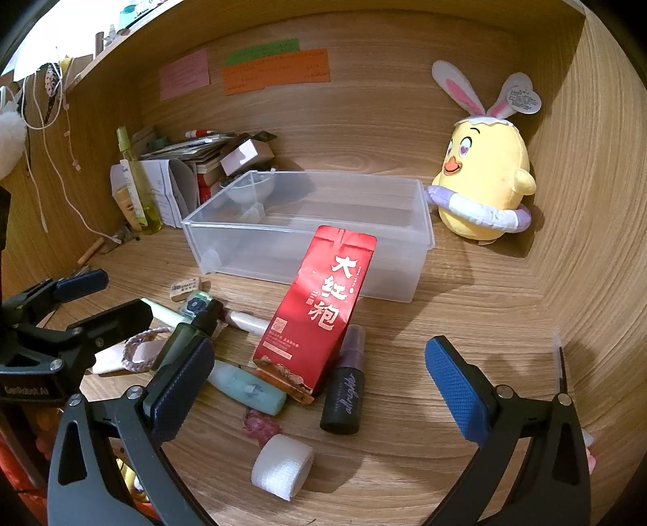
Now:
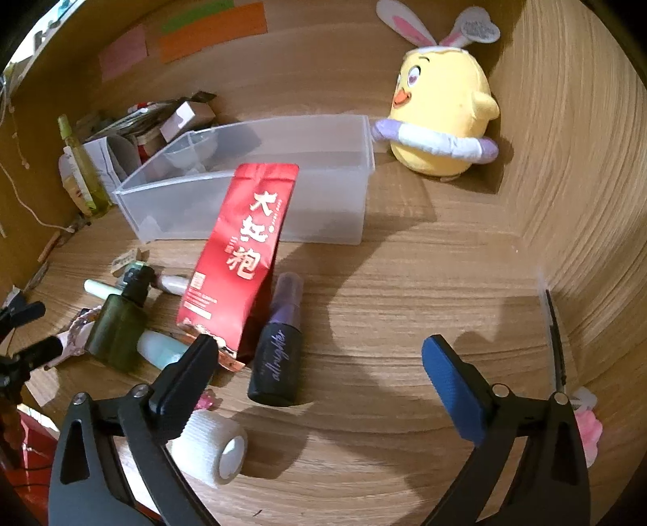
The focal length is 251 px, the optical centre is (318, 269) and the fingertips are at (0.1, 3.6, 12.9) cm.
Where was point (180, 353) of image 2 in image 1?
[254, 385]
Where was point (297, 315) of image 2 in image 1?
[362, 361]
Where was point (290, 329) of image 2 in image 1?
[358, 373]
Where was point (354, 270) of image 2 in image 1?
[405, 325]
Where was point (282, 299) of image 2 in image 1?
[349, 347]
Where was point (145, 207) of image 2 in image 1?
[213, 242]
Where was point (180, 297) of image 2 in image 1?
[249, 333]
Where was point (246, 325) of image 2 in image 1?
[324, 368]
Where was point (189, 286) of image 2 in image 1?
[269, 329]
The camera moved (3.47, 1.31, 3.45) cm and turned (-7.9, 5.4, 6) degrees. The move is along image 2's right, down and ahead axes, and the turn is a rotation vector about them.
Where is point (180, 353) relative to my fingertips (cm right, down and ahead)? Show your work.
In image 1: (254, 385)
Lens distortion: too large to triangulate
Depth by eye ~ 14.0 cm
Right of the camera ~ -9.1 cm
Down from the camera ~ 5.5 cm
From the fingertips = (right, down, depth) - fingertips = (-9.1, 5.5, 14.0) - (0.1, 3.6, 12.9) = (-9.2, 1.9, 1.1) cm
Between the fingers? no
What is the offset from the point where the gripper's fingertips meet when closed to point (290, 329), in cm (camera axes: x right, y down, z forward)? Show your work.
In image 1: (358, 373)
Lens distortion: too large to triangulate
Depth by eye ~ 14.2 cm
Right of the camera = (x - centre x) * depth / focal length = (290 - 318) * 14.2 / 251 = -1.6 cm
Down from the camera = (y - centre y) * depth / focal length = (329 - 269) * 14.2 / 251 = 3.4 cm
From the fingertips = (right, down, depth) - fingertips = (-1.6, 3.4, 14.2) - (0.1, 3.6, 12.9) = (-1.7, -0.2, 1.3) cm
Between the fingers? maybe
